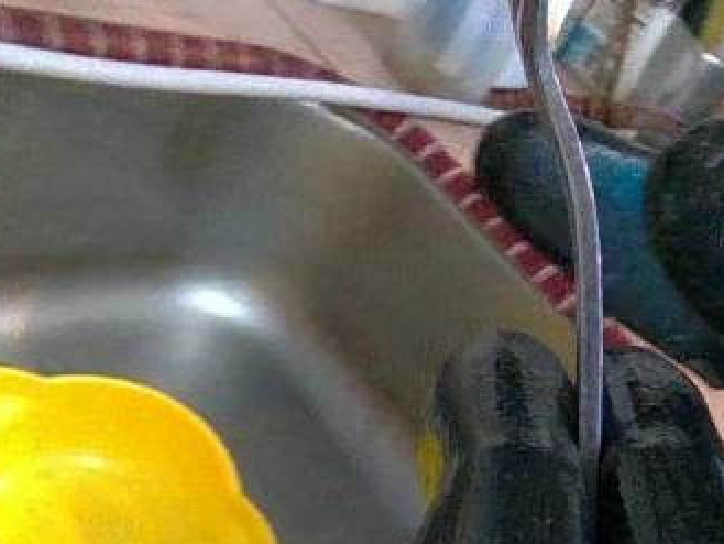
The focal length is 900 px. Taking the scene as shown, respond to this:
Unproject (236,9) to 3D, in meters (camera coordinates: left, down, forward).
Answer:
(0.064, -0.138, 0.500)

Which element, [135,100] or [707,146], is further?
[135,100]

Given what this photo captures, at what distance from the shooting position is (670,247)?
0.089 metres

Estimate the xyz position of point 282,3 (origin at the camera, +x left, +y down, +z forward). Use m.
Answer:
(0.043, -0.154, 0.539)

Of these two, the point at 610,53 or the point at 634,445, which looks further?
the point at 610,53

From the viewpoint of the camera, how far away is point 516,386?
0.090m

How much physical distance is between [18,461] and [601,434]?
347 mm

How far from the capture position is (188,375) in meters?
0.500

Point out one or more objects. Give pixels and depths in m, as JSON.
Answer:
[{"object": "small yellow bowl", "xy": [91, 518], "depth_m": 0.384}]

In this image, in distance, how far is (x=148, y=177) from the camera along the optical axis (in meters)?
0.455

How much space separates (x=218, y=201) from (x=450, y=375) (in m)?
0.402

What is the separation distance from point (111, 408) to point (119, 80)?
13.9 centimetres

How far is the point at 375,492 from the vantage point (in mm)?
481

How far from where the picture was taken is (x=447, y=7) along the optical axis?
1.646 ft

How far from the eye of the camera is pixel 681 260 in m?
0.088

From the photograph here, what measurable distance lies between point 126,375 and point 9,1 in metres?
0.186

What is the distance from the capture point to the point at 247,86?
440 millimetres
